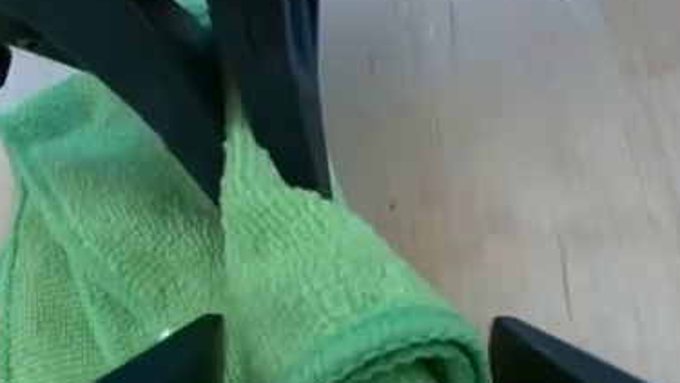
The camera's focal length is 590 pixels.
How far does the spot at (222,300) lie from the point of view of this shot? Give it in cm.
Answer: Approximately 13.9 centimeters.
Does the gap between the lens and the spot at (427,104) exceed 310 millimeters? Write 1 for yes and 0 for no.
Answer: 0
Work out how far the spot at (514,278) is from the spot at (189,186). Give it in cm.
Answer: 8.6 centimeters or so.
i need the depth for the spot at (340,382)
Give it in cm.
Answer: I'd estimate 8.5 centimeters.
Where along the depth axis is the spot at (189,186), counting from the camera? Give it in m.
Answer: It's 0.157 meters away.
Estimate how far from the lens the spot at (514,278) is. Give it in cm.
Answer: The depth is 12.7 centimeters.
